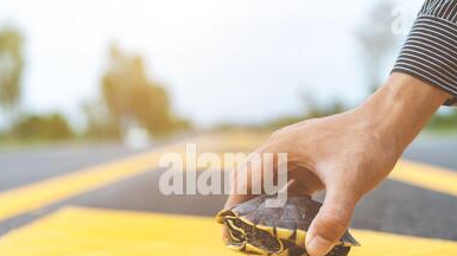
What's the depth of the turtle shell in this frame?
Options: 160.9 centimeters | 85.5 centimeters

85.5 centimeters

